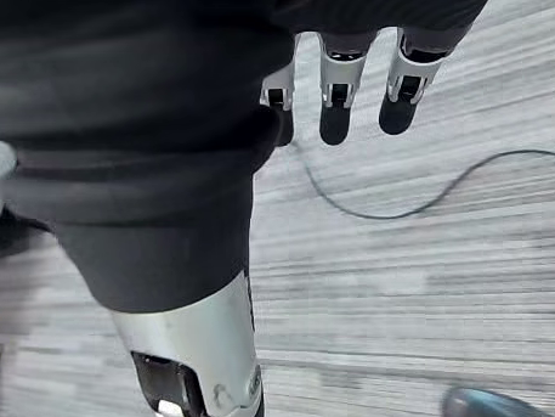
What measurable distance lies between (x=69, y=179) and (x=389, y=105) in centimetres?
14.9

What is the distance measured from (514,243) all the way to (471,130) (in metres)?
0.193

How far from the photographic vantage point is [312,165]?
72.9 centimetres

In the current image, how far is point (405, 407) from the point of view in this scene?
1.727ft

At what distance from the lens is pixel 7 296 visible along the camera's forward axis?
4.001ft

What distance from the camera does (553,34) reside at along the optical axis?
575 mm

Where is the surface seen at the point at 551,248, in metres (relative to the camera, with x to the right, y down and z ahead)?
(0.373, 0.055, 0.496)

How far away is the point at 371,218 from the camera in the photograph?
0.633 meters

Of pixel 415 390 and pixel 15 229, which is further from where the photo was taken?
pixel 15 229

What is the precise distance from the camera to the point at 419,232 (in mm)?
586

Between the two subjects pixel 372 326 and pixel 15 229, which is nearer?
pixel 372 326

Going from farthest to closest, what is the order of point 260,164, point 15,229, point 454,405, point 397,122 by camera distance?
point 15,229 > point 454,405 > point 397,122 > point 260,164

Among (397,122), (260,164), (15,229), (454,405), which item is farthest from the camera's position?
(15,229)

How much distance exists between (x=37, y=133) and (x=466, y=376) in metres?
0.590

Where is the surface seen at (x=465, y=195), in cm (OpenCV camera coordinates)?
(29.3, -2.1, 56.9)

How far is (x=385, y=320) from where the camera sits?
57.4cm

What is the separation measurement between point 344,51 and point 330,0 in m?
0.066

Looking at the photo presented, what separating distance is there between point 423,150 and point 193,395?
627mm

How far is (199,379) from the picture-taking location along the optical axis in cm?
7.3

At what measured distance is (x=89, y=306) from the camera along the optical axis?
97.9 cm

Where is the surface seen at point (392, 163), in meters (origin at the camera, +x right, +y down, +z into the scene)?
(0.203, -0.079, 0.645)

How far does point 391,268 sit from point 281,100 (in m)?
0.494

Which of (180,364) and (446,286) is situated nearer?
(180,364)
